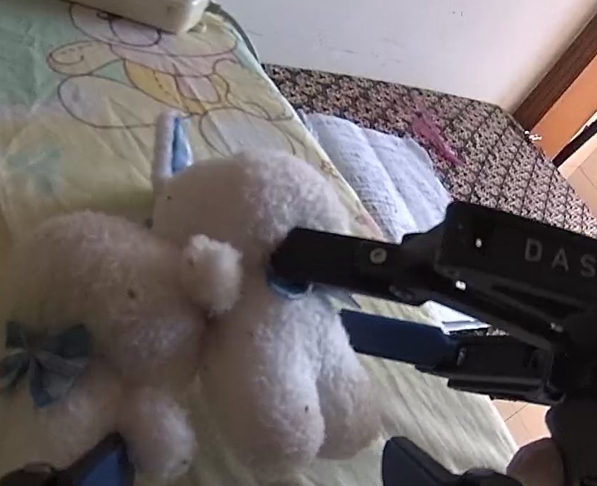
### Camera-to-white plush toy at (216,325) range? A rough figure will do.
154 millimetres.

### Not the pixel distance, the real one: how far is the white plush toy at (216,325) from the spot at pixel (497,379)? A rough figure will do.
121 millimetres.

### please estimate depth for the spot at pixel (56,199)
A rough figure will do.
244 millimetres.

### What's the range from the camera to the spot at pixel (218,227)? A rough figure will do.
168 millimetres.

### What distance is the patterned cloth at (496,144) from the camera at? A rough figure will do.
948 millimetres.

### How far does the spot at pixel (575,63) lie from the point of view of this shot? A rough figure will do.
1056 millimetres.

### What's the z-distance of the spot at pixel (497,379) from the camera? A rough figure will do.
204 millimetres.

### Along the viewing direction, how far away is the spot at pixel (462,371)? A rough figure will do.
215 millimetres.

